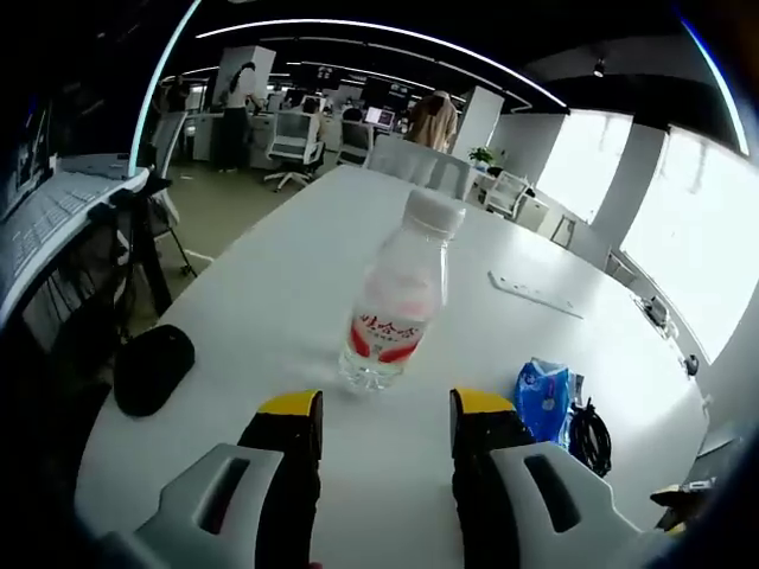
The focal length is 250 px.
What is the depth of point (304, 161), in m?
2.261
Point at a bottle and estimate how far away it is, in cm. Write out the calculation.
Position in the image: (397, 296)
Edge pixels: (367, 277), (437, 312)
Apparent span = sqrt((437 - 367)**2 + (312 - 277)**2) = 78 px
Real span ~ 4.6 cm
Distance = focal length * real span / apparent span = 250 * 4.6 / 78 = 14.7 cm
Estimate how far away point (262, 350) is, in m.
0.209
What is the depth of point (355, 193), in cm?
62.2
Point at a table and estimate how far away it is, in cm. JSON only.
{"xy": [284, 285], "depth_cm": 28.7}
